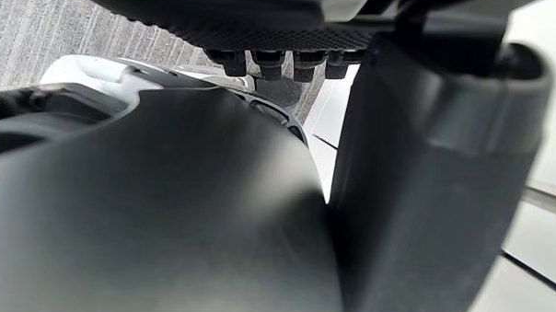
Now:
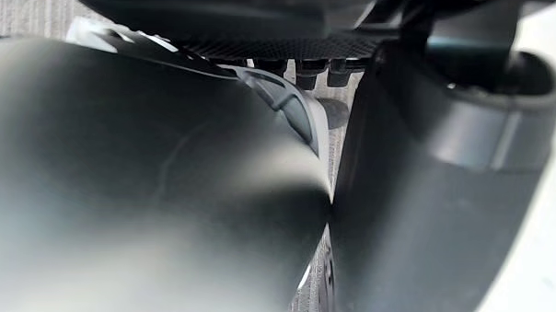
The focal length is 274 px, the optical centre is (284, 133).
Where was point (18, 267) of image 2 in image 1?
out of view
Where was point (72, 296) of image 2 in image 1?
out of view
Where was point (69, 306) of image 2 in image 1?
out of view
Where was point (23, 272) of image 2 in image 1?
out of view
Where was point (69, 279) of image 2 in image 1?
out of view
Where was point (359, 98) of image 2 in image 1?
on the gripper
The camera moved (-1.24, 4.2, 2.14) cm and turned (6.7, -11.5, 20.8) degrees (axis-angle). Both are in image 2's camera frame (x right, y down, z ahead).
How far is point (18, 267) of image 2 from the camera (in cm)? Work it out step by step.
Same point in image 1: out of view, so can't triangulate
Depth by eye ≈ 4.0 cm
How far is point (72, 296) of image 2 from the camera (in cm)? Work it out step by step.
Same point in image 1: out of view, so can't triangulate
Depth by eye ≈ 4.3 cm
